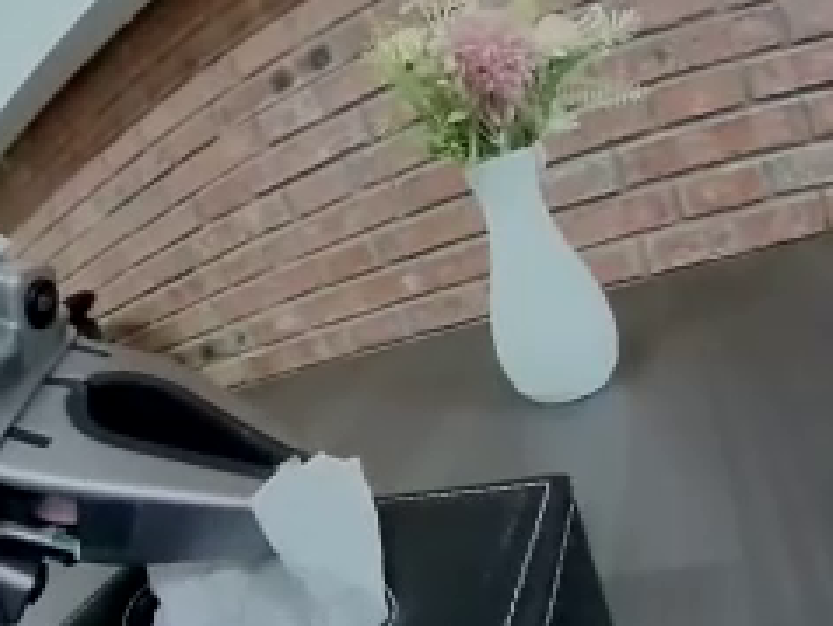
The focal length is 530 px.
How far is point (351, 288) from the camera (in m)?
0.822
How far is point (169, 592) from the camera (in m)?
0.166
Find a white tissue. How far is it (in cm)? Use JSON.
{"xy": [320, 589], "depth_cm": 14.6}
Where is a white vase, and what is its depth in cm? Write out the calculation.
Location: (554, 323)
Endpoints: (491, 293), (581, 263)
Apparent span = √((581 - 491)² + (293 - 263)²) = 95 px
True span ≈ 7.6 cm
Distance from the camera = focal length × true span / apparent span = 530 × 7.6 / 95 = 42.4 cm
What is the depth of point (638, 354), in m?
0.480
